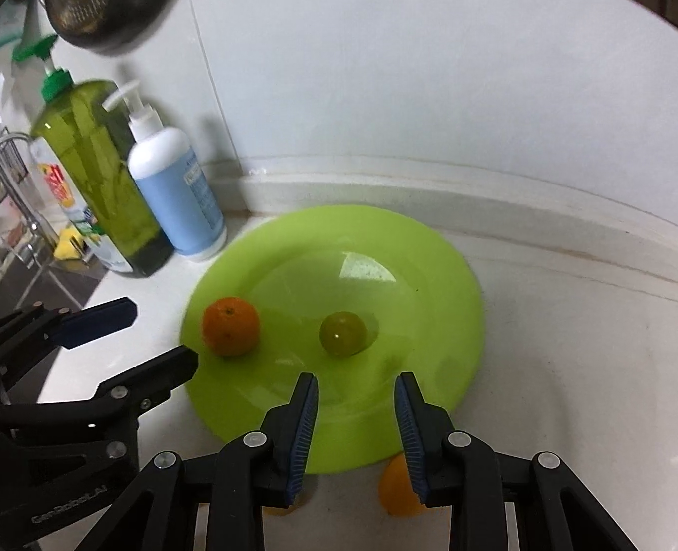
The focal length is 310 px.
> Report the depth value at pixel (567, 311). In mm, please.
198mm.
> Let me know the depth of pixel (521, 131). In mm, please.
189mm.
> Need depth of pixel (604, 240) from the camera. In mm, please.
206mm.
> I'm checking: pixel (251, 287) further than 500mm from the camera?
Nope.
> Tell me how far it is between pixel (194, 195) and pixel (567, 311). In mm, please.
330mm.
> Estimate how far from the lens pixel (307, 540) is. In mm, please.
126mm.
